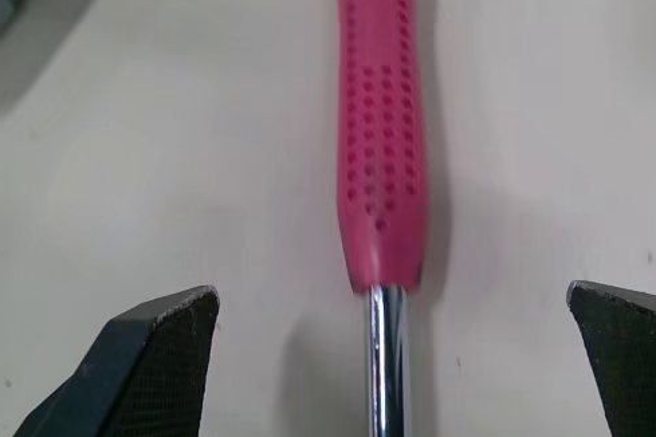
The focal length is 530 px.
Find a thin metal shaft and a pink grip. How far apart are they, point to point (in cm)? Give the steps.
Thin metal shaft: pixel (391, 422), depth ~ 9.6 cm
Pink grip: pixel (381, 128), depth ~ 11.2 cm
Difference across the image ~ 5.8 cm
Depth difference = 11.2 - 9.6 = 1.6 cm
Straight-line distance = sqrt(difference across the image**2 + depth difference**2) = sqrt(5.8**2 + 1.6**2) = 6.0 cm
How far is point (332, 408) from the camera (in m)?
0.110
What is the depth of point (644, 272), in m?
0.112
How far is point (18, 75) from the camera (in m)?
0.136
